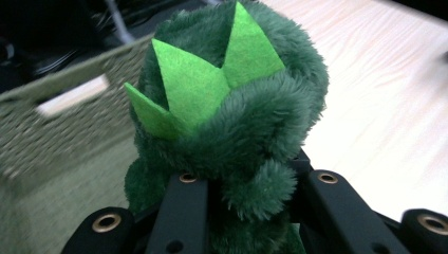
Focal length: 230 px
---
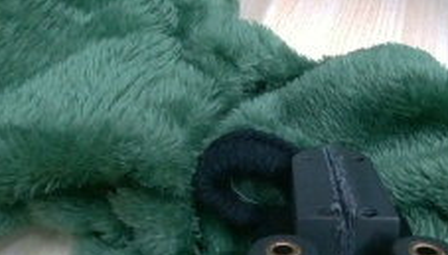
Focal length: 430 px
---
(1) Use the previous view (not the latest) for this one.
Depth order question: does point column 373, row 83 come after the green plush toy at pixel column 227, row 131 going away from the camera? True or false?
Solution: True.
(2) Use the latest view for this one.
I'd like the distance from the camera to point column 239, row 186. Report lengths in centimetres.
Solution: 10.8 cm.
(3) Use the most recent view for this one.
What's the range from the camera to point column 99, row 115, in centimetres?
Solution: 10.4 cm.
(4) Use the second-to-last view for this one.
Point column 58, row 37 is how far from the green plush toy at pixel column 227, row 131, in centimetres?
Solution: 164.7 cm.
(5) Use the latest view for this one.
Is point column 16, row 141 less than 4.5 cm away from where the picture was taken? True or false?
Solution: False.
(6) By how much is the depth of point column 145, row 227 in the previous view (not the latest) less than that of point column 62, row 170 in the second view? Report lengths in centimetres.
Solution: 3.8 cm.
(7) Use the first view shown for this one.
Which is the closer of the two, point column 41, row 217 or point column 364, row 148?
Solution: Point column 41, row 217.
